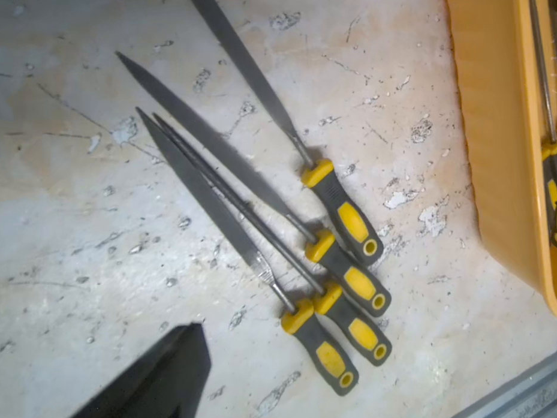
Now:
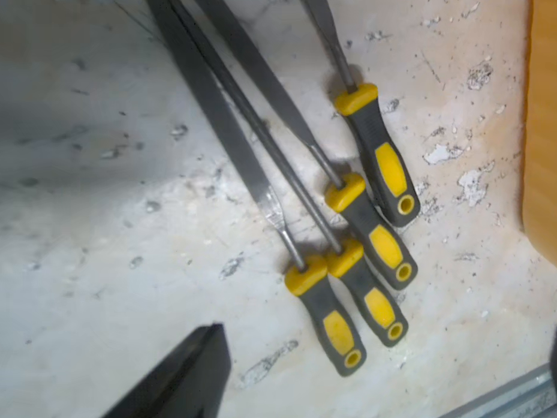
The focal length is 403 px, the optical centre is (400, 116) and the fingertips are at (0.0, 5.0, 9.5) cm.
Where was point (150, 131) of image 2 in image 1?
[163, 227]
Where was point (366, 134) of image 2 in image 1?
[328, 198]
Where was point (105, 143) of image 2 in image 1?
[132, 241]
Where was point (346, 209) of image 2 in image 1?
[322, 259]
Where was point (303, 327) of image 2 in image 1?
[303, 359]
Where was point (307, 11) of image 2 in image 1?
[270, 115]
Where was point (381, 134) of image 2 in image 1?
[340, 195]
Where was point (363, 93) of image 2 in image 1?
[321, 167]
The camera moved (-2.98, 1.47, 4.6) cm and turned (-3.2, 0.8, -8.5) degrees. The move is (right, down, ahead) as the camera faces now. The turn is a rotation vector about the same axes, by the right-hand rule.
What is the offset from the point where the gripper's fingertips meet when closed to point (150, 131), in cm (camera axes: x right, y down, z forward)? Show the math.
In image 1: (163, 227)
Lens distortion: small, but non-square pixels can throw off triangulation
Depth ~ 12.5 cm
Right of the camera = (x - centre x) * depth / focal length = (150 - 400) * 12.5 / 403 = -7.8 cm
Down from the camera = (y - centre y) * depth / focal length = (131 - 116) * 12.5 / 403 = 0.5 cm
Offset = (right, down, depth) - fingertips = (-7.8, 0.5, 12.5) - (0.0, 5.0, 9.5) = (-7.8, -4.5, 3.0) cm
Is that point where the fingertips would close? no
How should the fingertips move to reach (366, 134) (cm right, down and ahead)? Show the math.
In image 1: (328, 198)
Lens distortion: small
With the camera's turn undone = (328, 198) rotated by (3.2, -0.8, 8.5) degrees = (313, 163)
Parallax in x = 313 - 366 = -53 px
Pixels from centre = 313 - 400 = -87 px
Depth = (focal length * move right - pixels from centre * move ahead) / parallax = (403 * (-2.98) - (-87) * 4.6) / (-53) = (-1200.94 - (-400.2)) / (-53) = -800.74 / (-53) = 15.1 cm
Right of the camera = (x - centre x) * depth / focal length = (366 - 400) * 15.1 / 403 = -1.3 cm
Down from the camera = (y - centre y) * depth / focal length = (134 - 116) * 15.1 / 403 = 0.7 cm
Offset = (right, down, depth) - fingertips = (-1.3, 0.7, 15.1) - (0.0, 5.0, 9.5) = (-1.3, -4.3, 5.6) cm
Is that point where the fingertips would close? no
